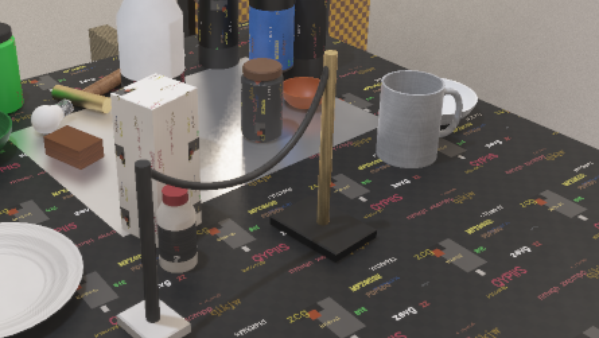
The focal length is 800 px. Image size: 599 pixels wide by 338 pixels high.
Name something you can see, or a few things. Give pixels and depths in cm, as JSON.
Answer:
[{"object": "box", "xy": [158, 138], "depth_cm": 90.7}, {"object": "bottle", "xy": [177, 230], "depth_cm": 91.3}, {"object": "mug", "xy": [412, 117], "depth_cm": 113.4}]

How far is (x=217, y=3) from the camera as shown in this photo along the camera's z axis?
1.401 m

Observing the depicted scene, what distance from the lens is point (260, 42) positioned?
4.365ft

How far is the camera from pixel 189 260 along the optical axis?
941 millimetres

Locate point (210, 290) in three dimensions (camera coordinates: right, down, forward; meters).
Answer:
(-0.101, 0.138, 0.919)

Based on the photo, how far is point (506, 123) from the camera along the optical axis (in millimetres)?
1307

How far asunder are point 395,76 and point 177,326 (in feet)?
1.732

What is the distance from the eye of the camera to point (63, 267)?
3.018 ft

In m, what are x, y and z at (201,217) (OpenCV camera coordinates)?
(-0.126, 0.062, 1.028)

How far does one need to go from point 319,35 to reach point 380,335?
2.189ft

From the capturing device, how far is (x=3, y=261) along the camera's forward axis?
3.076ft

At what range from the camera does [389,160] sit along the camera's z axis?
3.869 ft

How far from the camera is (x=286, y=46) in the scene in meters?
1.340

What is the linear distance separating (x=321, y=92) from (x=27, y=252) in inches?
15.83
